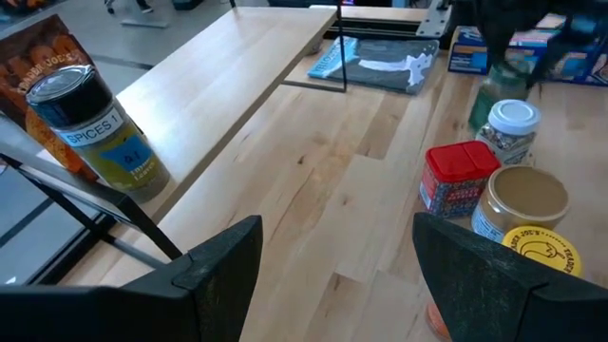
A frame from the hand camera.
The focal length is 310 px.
Would getting the black-lidded jar located at (72, 101) to the white-topped jar located at (507, 133) involve moving it closer to the camera or farther from the camera?
a. closer
b. farther
b.
The white-topped jar located at (507, 133) doesn't move. Which way, right or left, does the orange-brown taco packet need to travel in the image to reach it?
a. left
b. right
b.
To avoid the black-lidded jar located at (72, 101), does the gripper go right or left?
a. right
b. left
a.
